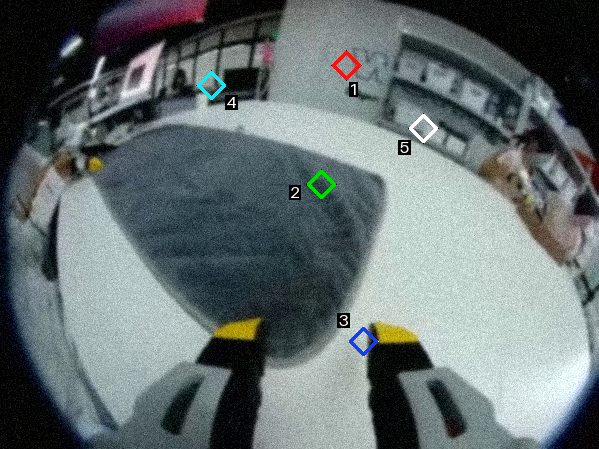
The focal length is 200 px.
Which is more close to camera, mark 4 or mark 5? Mark 5, it seems.
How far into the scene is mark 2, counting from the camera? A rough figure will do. That's 27 centimetres.
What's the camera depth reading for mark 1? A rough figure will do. Around 190 centimetres.
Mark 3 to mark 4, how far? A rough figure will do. Somewhere around 518 centimetres.
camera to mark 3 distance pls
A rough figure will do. It's 12 centimetres away.
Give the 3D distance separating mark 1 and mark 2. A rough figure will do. Just about 274 centimetres.
